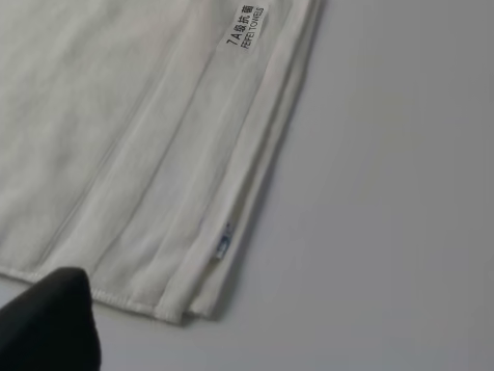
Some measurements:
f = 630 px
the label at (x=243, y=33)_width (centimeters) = 2.6
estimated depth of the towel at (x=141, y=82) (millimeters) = 512
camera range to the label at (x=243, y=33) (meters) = 0.554
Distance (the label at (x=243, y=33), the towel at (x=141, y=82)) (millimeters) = 99
